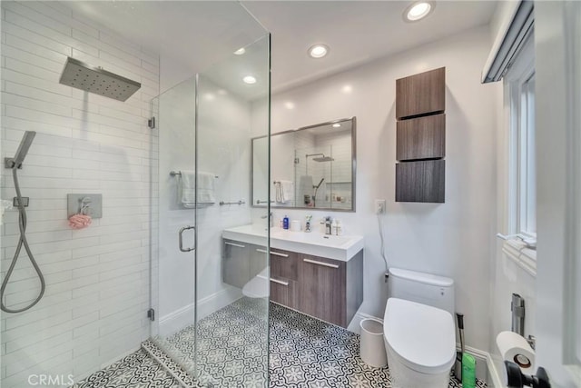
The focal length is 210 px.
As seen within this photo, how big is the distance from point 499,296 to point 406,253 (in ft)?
1.89

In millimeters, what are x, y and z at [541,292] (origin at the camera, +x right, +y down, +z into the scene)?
(542, 212, 463)

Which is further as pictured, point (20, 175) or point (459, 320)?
point (459, 320)

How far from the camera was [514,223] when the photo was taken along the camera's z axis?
49.6 inches

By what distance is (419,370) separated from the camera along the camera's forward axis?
1.09m

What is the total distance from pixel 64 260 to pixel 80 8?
65.1 inches

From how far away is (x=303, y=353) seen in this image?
171 centimetres

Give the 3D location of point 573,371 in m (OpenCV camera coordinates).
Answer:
(0.49, 0.31, 0.37)

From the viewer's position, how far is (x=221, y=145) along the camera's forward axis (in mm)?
2061

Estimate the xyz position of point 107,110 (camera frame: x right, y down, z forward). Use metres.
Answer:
(-1.35, -0.61, 1.57)

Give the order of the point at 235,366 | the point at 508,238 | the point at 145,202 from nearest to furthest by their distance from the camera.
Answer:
the point at 508,238
the point at 235,366
the point at 145,202

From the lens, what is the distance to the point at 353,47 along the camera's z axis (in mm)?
1763

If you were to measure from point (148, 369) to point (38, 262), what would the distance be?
104cm

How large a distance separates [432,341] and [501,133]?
136 cm

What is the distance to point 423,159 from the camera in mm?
1599

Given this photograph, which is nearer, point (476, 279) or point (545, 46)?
point (545, 46)

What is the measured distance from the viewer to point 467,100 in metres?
1.57

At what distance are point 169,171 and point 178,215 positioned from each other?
401 millimetres

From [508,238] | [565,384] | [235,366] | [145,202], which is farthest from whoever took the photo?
[145,202]

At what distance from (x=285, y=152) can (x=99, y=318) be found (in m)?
2.11

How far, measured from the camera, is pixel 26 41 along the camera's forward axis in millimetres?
1269

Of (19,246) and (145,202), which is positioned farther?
(145,202)

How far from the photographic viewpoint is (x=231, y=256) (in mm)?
2064
